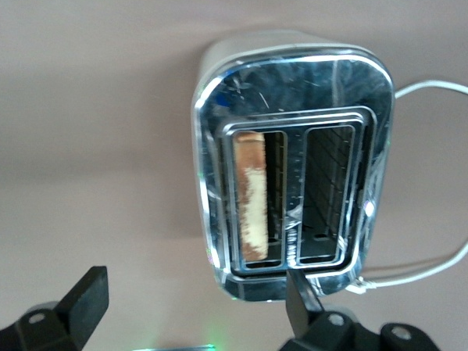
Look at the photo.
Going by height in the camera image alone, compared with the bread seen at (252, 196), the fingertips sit lower.
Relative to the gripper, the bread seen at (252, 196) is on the right.
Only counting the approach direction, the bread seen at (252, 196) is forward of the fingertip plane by 0.09 meters.
